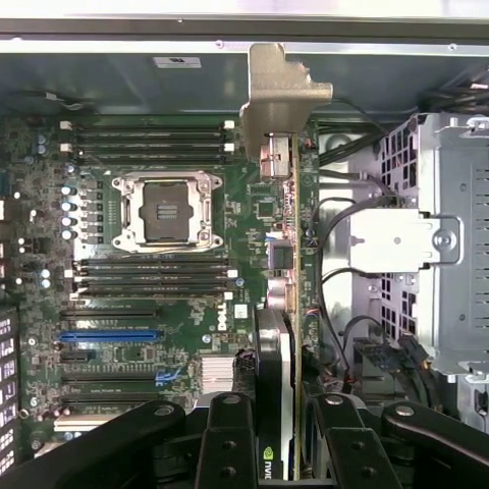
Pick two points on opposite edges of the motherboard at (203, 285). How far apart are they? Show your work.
Physical size ≈ 28.7 cm
Edge pixels: (7, 285), (313, 285)
Apparent size = 313 - 7 = 306 px
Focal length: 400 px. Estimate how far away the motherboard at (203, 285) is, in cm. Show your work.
Distance = focal length · physical size / apparent size = 400 · 28.7 / 306 = 37.5 cm
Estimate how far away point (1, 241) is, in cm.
35.7
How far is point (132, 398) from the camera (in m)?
0.380
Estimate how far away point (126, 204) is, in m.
0.374
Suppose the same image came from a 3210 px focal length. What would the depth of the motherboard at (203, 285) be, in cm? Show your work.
Distance = focal length · physical size / apparent size = 3210 · 28.7 / 306 = 301.1 cm
